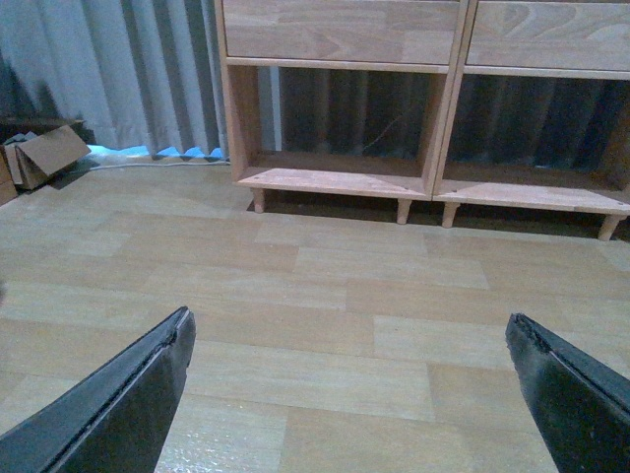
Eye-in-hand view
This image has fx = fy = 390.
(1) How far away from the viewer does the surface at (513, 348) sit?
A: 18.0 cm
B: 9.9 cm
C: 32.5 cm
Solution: B
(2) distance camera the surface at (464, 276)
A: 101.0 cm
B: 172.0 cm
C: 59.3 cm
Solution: A
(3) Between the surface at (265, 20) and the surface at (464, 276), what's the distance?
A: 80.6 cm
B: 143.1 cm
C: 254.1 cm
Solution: A
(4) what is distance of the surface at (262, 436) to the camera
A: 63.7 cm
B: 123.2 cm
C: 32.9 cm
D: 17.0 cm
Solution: A
